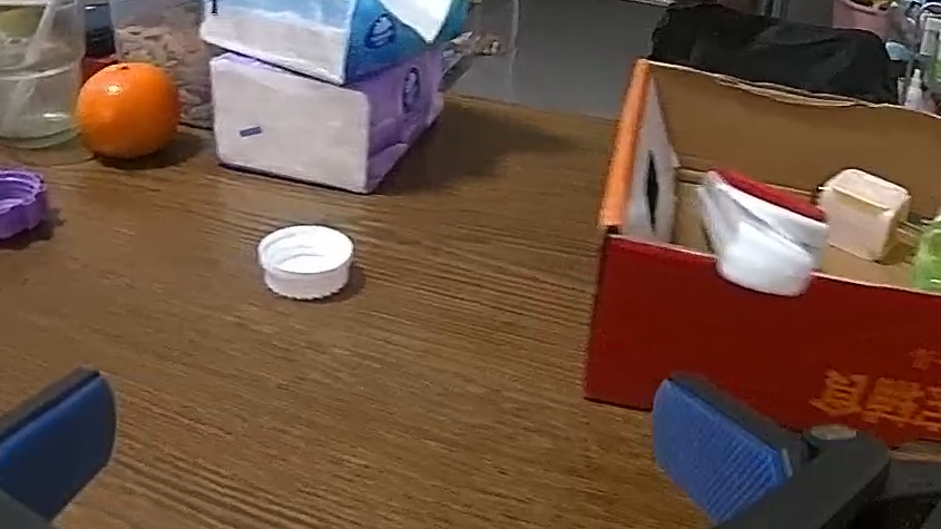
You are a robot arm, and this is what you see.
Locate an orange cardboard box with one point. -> column 884, row 361
